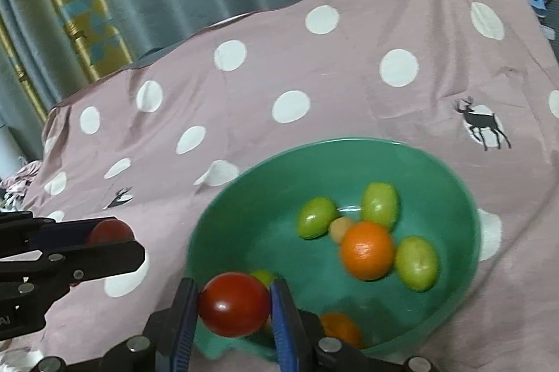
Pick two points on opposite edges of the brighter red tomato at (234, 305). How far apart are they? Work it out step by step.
Actual span ≈ 2.5 cm
Opposite edges: (234, 272), (234, 337)
Apparent span = 337 - 272 = 65 px
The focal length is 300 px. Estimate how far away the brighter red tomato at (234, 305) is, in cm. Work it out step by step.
Depth = focal length · actual span / apparent span = 300 · 2.5 / 65 = 11.5 cm
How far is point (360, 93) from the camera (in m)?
0.43
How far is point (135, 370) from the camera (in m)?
0.07
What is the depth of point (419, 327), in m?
0.11
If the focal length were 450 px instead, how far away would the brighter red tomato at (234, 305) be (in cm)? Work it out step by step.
Depth = focal length · actual span / apparent span = 450 · 2.5 / 65 = 17.3 cm
